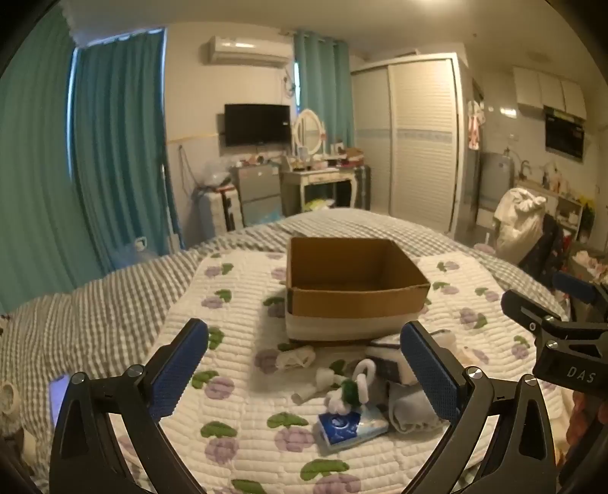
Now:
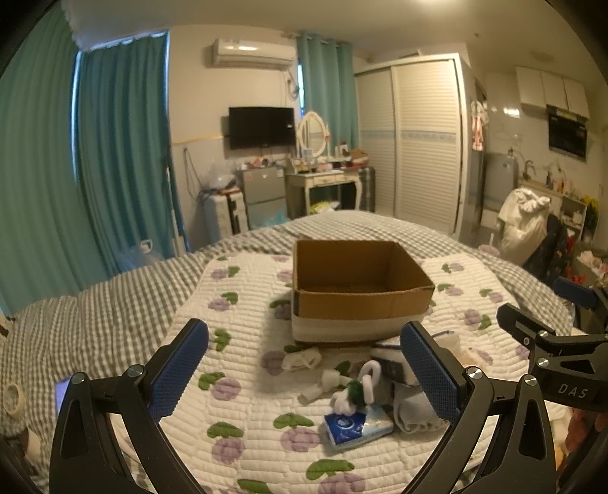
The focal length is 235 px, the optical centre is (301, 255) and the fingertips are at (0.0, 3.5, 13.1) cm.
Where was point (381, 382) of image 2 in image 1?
[376, 382]
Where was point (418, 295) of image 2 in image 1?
[414, 293]
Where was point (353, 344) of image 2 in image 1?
[347, 343]
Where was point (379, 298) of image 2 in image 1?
[374, 296]
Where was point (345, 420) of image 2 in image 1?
[340, 419]
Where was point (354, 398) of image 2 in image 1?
[348, 398]
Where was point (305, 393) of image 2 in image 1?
[299, 393]
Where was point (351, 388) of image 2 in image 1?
[345, 388]
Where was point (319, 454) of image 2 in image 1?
[313, 454]
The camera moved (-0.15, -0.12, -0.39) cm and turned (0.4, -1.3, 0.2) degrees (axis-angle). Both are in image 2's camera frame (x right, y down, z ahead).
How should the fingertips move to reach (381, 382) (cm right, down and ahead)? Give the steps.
Same point in image 1: (376, 382)
Lens distortion: too large to triangulate
Estimated depth ≈ 27.3 cm
Right of the camera ≈ 10.9 cm
Down from the camera ≈ 17.3 cm
From the fingertips = (right, down, depth) - fingertips = (10.9, 17.3, 27.3) - (0.0, 3.5, 13.1) = (10.9, 13.8, 14.2) cm
Between the fingers? no
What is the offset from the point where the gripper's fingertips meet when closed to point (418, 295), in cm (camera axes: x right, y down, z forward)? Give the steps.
Same point in image 1: (414, 293)
Lens distortion: too large to triangulate
Estimated depth ≈ 31.4 cm
Right of the camera ≈ 17.4 cm
Down from the camera ≈ 5.8 cm
From the fingertips = (right, down, depth) - fingertips = (17.4, 5.8, 31.4) - (0.0, 3.5, 13.1) = (17.4, 2.3, 18.3) cm
Between the fingers? no
